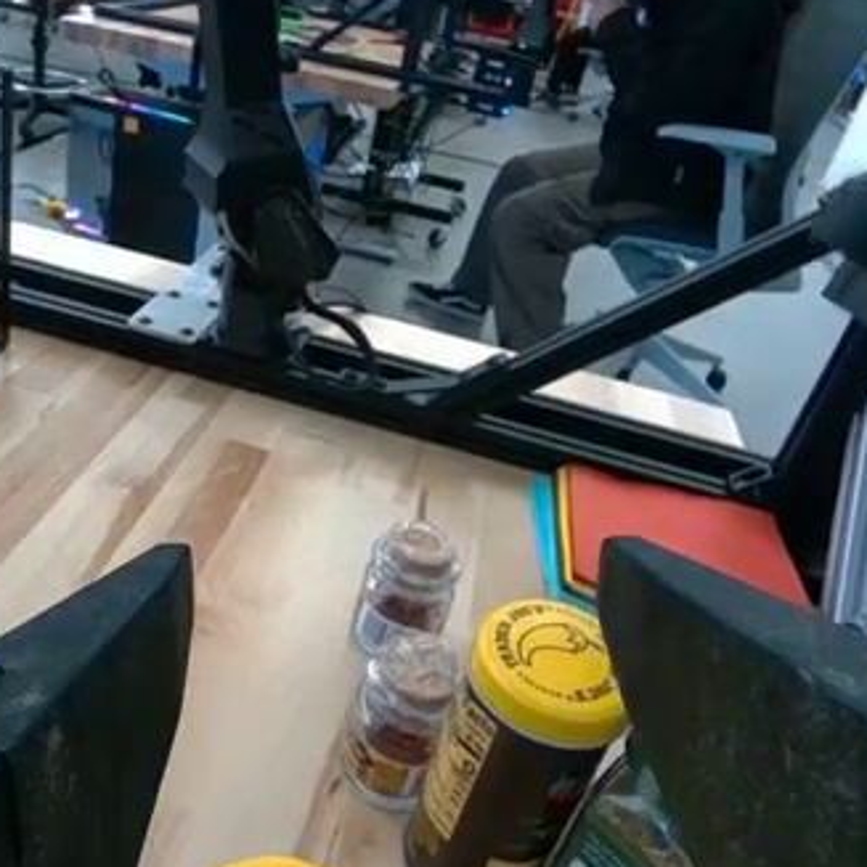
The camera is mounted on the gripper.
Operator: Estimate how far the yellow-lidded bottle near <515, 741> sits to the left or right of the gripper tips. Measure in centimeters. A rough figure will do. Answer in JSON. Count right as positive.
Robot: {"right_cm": 5}
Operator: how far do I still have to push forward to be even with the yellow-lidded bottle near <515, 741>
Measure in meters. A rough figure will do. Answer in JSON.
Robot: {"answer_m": 0.11}
